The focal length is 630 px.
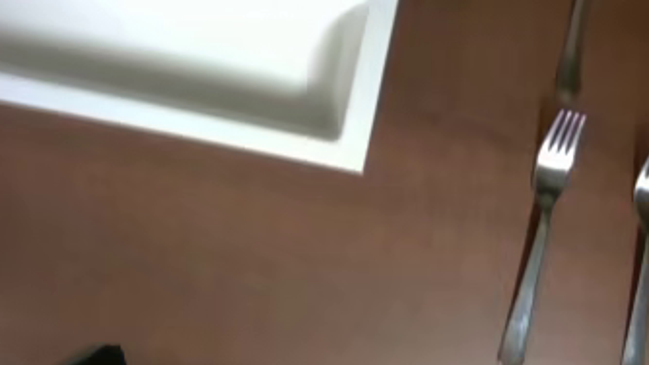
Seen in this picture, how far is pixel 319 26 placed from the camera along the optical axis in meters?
0.44

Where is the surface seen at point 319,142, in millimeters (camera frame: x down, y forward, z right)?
(-25, 395, -1)

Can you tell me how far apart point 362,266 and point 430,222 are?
5.7cm

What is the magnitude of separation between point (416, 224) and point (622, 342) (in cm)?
17.9

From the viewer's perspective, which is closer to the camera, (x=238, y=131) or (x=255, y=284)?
(x=238, y=131)

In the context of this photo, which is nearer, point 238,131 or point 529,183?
point 238,131

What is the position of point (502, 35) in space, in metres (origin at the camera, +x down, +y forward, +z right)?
(-0.108, 0.445, 0.131)

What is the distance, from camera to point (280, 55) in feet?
1.46

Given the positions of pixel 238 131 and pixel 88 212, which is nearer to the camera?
pixel 238 131

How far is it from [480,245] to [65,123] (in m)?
0.29

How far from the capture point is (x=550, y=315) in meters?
0.45

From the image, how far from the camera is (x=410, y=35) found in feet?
1.46

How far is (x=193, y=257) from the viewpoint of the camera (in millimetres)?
445

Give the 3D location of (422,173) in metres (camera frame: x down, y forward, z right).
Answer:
(-0.006, 0.445, 0.071)

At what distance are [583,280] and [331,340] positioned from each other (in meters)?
0.19

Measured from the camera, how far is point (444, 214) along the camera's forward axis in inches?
17.53

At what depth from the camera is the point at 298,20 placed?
0.45 meters

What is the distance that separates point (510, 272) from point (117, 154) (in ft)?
0.93

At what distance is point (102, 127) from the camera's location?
445 mm

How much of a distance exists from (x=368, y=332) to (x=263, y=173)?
0.13 m

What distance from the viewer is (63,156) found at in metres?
0.45
